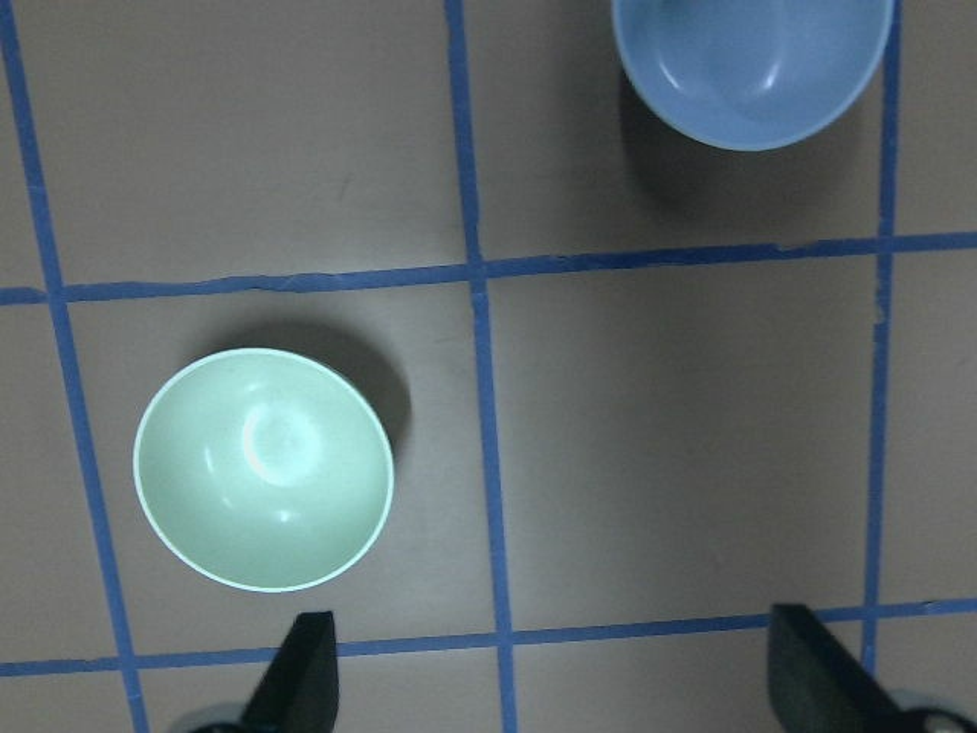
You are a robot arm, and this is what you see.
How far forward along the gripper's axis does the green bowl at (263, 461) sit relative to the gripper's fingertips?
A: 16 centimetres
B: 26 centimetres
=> B: 26 centimetres
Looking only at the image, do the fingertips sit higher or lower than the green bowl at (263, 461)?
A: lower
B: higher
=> A: lower
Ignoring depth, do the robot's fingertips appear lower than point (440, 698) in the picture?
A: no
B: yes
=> A: no
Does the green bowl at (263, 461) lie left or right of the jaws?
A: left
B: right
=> A: left
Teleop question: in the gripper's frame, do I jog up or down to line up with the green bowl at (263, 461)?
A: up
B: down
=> B: down
